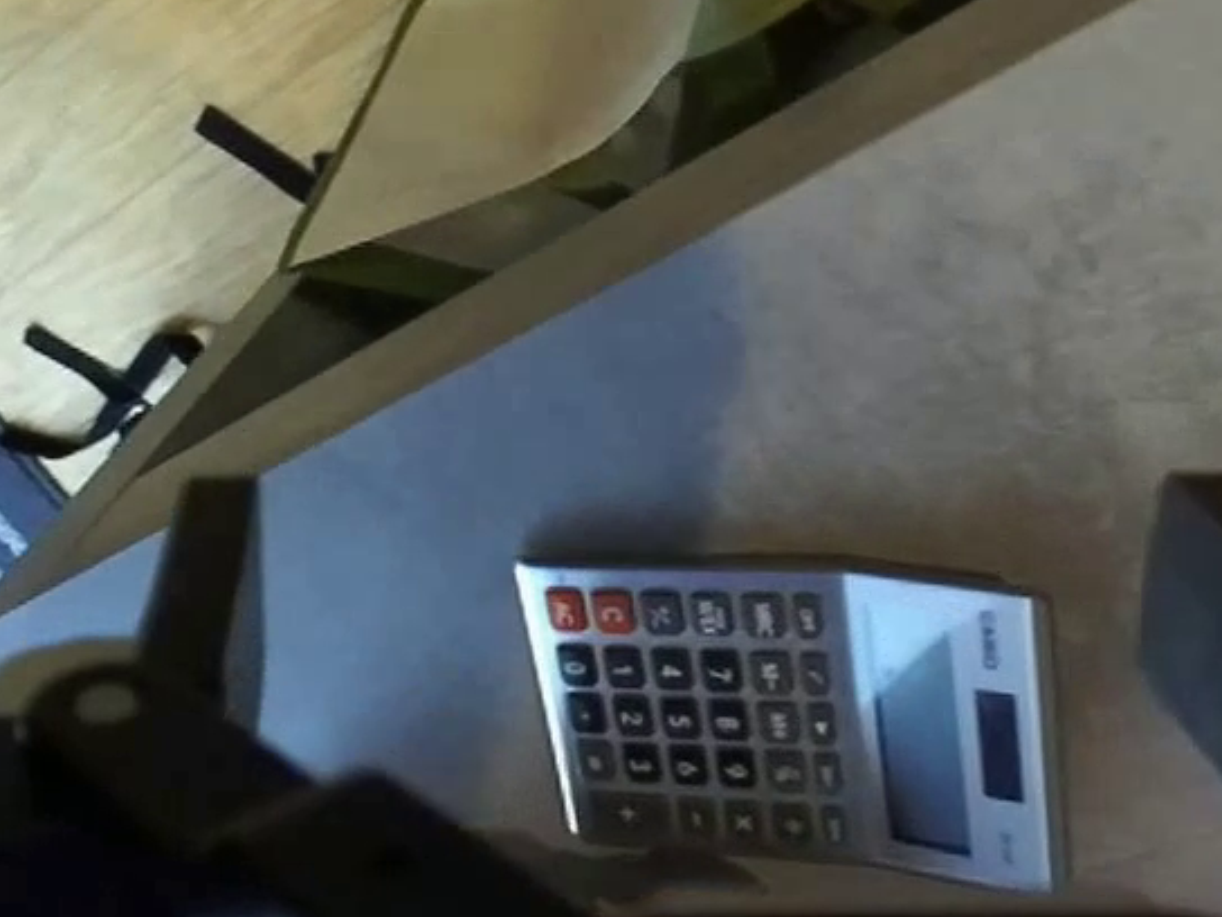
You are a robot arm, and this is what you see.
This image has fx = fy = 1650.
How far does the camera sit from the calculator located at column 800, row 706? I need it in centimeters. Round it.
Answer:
46 cm, roughly.
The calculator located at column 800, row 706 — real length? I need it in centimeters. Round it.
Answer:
About 14 cm.
